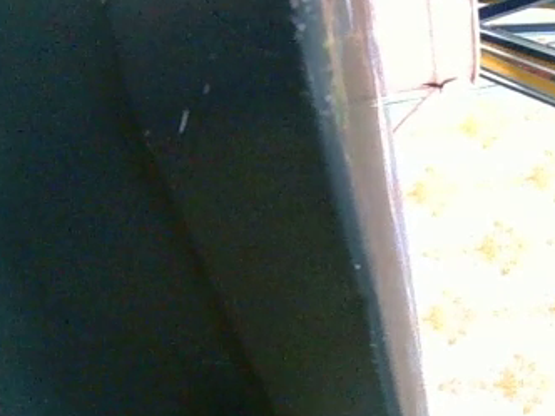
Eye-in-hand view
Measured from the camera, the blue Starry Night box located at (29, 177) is 6.6 centimeters away.
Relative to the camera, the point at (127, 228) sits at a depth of 6.9 centimeters.
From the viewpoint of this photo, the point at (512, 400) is 65.9 centimeters away.
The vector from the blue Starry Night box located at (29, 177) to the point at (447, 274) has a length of 68.6 centimeters.
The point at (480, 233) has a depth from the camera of 72.2 centimeters.
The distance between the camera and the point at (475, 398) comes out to 66.7 centimeters.
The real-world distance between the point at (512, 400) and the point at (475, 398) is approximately 3.4 centimeters.
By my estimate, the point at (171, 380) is 8.4 centimeters from the camera.
